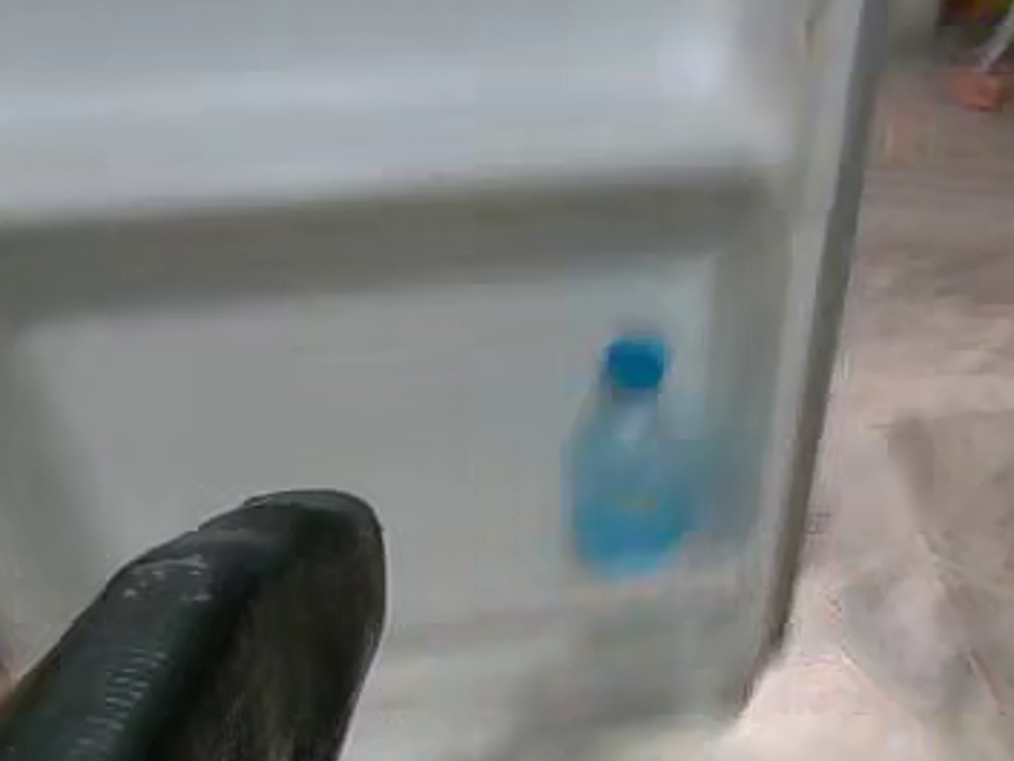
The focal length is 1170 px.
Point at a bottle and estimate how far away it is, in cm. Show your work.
Position in the image: (630, 458)
Edges: (569, 458), (689, 451)
Apparent size = √((689 − 569)² + (458 − 451)²) = 120 px
True size ≈ 5.6 cm
Depth = focal length × true size ÷ apparent size = 1170 × 5.6 ÷ 120 = 54.6 cm
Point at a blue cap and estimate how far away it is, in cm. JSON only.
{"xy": [636, 357], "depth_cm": 50.3}
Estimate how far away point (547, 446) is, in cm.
54.2
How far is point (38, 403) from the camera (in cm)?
45.7
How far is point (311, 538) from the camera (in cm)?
8.4
